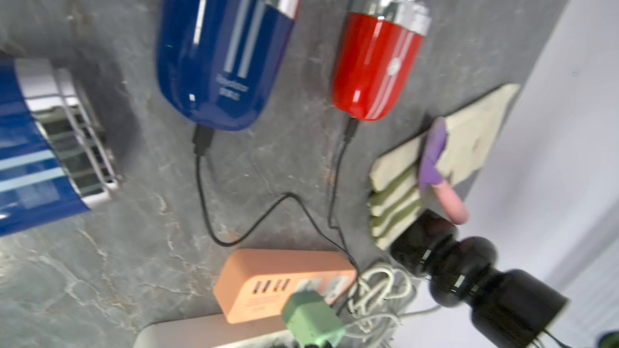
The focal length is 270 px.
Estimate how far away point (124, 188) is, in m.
0.144
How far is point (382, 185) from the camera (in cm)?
27.5
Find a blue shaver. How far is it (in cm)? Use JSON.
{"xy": [227, 22], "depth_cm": 10.3}
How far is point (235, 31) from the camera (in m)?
0.106
